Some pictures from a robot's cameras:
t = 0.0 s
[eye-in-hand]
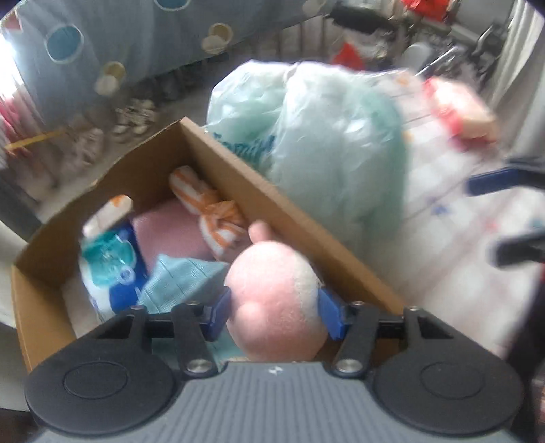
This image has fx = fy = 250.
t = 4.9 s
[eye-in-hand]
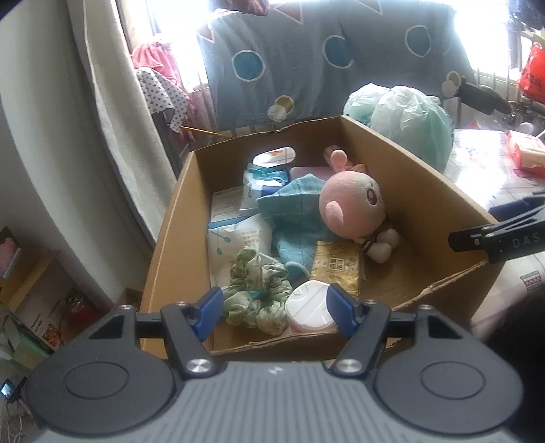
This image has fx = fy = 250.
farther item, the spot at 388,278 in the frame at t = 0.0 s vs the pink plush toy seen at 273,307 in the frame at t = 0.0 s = spot at 388,278 in the frame at t = 0.0 s
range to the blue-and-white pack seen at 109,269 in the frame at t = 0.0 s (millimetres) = 249
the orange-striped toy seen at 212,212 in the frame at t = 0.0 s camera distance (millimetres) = 278
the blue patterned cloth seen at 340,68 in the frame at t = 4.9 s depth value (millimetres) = 1260
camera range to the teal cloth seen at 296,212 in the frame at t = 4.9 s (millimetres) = 366
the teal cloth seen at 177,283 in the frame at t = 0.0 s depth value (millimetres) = 236
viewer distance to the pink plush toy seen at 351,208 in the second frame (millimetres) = 279
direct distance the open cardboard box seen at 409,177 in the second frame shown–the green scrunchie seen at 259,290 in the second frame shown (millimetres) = 216
